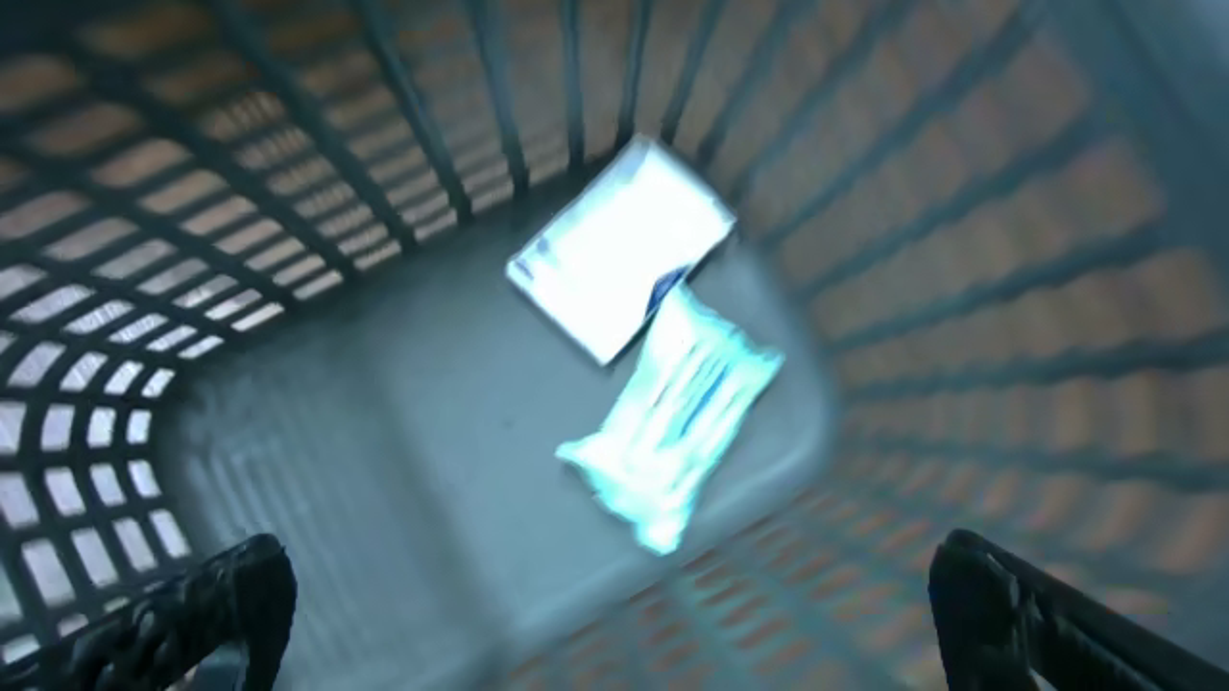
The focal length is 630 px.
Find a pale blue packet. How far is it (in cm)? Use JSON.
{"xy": [676, 415], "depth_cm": 33.8}
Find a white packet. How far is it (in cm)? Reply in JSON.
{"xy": [619, 244], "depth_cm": 35.3}
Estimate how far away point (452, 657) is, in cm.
33.9
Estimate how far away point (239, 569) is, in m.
0.081
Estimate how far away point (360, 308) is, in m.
0.357
